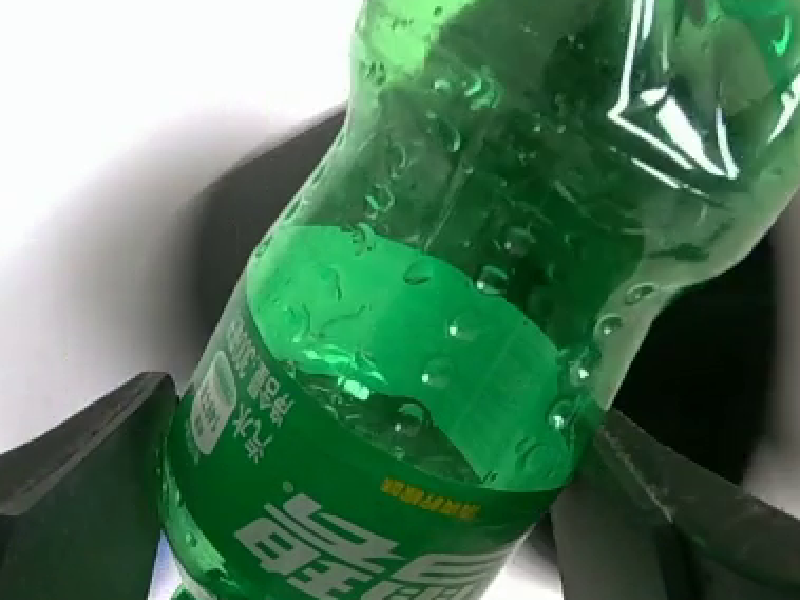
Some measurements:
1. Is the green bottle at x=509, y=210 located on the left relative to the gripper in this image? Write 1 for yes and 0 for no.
0
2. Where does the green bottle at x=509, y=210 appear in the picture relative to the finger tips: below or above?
above
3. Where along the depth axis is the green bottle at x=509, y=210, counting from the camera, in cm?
10.6 centimeters
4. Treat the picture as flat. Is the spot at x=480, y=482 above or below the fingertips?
below
